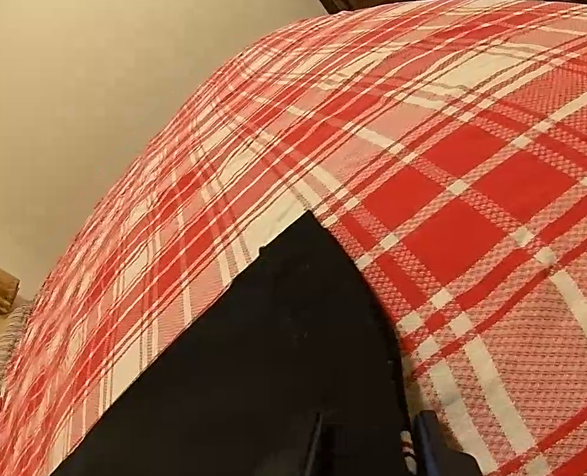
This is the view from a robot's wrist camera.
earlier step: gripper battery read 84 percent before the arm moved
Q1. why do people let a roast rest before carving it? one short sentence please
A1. resting helps the meat hold on to its juices when it's cut.

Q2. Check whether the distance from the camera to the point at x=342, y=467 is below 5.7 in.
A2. yep

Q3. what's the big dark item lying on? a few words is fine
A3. on a red and white checked cloth

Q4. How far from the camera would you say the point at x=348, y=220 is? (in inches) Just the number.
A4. 7.7

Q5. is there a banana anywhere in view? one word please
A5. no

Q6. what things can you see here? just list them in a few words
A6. plaid cloth, black fabric-like item, plain wall

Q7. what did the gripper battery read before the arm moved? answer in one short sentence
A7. it read 84 percent.

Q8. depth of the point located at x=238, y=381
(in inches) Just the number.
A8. 6.5

